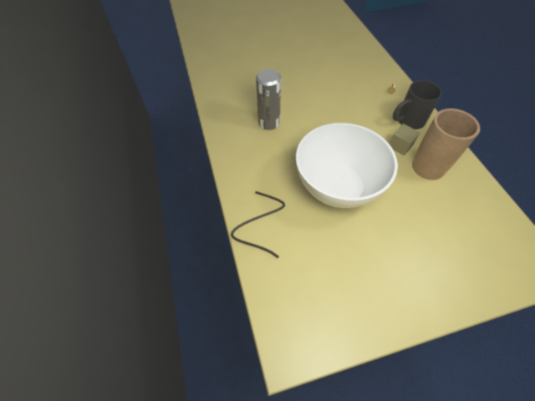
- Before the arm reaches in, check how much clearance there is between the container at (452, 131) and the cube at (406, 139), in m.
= 0.017
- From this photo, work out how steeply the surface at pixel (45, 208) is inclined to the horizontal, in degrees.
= 90
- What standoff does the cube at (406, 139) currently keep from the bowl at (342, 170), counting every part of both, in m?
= 0.076
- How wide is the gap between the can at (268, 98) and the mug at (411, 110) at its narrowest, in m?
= 0.255
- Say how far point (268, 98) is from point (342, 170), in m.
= 0.221
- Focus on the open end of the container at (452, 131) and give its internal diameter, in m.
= 0.070
